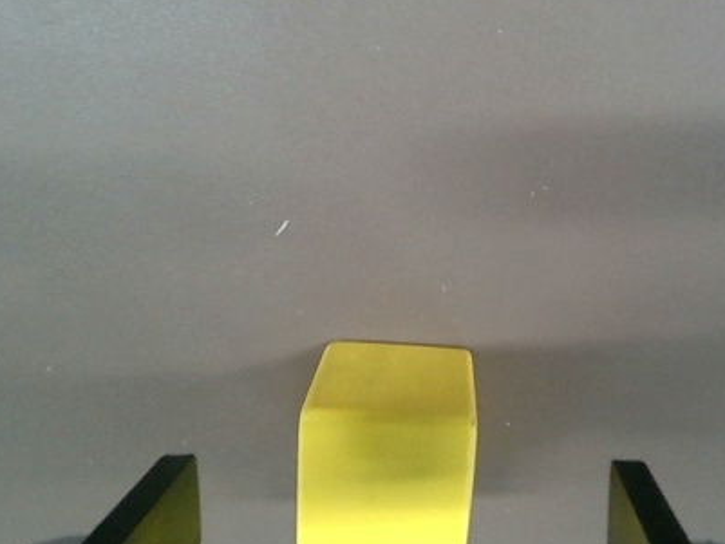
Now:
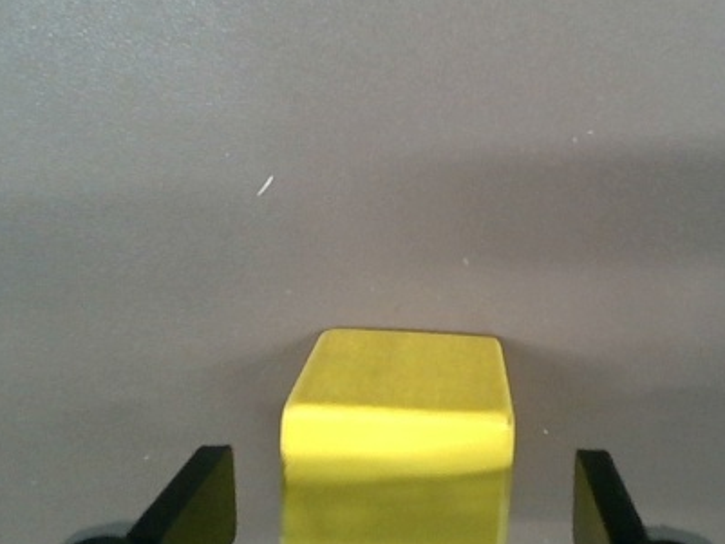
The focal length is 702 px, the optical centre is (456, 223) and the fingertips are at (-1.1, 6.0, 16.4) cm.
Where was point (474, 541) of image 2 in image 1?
[447, 511]
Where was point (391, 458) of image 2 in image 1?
[381, 448]
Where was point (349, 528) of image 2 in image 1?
[350, 501]
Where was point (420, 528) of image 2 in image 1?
[404, 502]
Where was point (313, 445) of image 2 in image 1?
[323, 439]
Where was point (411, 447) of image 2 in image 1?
[397, 441]
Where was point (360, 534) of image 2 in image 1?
[358, 505]
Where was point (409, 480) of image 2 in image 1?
[395, 466]
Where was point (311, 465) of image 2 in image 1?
[321, 454]
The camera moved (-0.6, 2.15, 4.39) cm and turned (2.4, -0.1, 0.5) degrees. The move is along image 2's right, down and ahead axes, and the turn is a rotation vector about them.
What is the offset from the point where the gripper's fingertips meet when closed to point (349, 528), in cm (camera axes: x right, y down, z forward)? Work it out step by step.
Match in image 1: (350, 501)
Lens distortion: small
Corrected for the turn = (350, 501) rotated by (-2.4, 0.1, -0.5) degrees = (352, 536)
Disparity in y = 536 - 528 = 8 px, too small to triangulate
Estimated depth ~ 15.3 cm
Right of the camera = (x - centre x) * depth / focal length = (349 - 456) * 15.3 / 702 = -2.3 cm
Down from the camera = (y - centre y) * depth / focal length = (528 - 223) * 15.3 / 702 = 6.6 cm
From the fingertips = (right, down, depth) - fingertips = (-2.3, 6.6, 15.3) - (-1.1, 6.0, 16.4) = (-1.2, 0.6, -1.1) cm
Between the fingers? yes
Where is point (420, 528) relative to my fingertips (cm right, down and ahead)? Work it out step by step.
Match in image 1: (404, 502)
Lens distortion: small
Corrected for the turn = (404, 502) rotated by (-2.4, 0.1, -0.5) degrees = (407, 537)
Disparity in x = 407 - 420 = -13 px
Pixels from centre = 407 - 456 = -49 px
Depth = (focal length * move right - pixels from centre * move ahead) / disparity = (702 * (-0.6) - (-49) * 4.39) / (-13) = (-421.2 - (-215.11)) / (-13) = -206.09 / (-13) = 15.9 cm
Right of the camera = (x - centre x) * depth / focal length = (420 - 456) * 15.9 / 702 = -0.8 cm
Down from the camera = (y - centre y) * depth / focal length = (528 - 223) * 15.9 / 702 = 6.9 cm
From the fingertips = (right, down, depth) - fingertips = (-0.8, 6.9, 15.9) - (-1.1, 6.0, 16.4) = (0.3, 0.9, -0.5) cm
Between the fingers? yes
